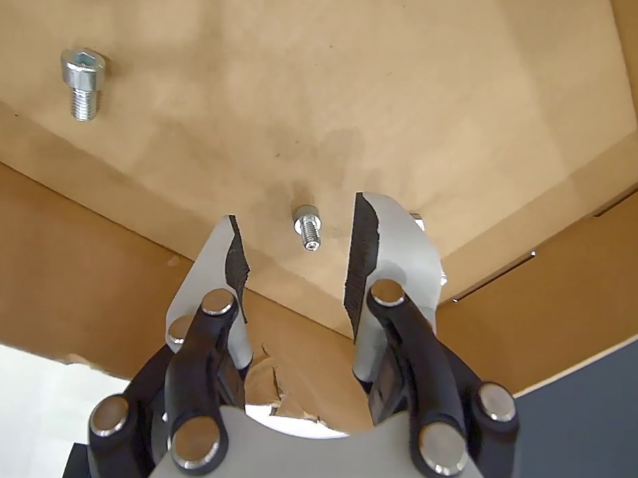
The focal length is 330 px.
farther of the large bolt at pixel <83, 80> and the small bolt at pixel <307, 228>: the small bolt
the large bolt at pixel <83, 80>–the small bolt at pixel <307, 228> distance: 3.7 inches
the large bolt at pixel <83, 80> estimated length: 0.9 inches
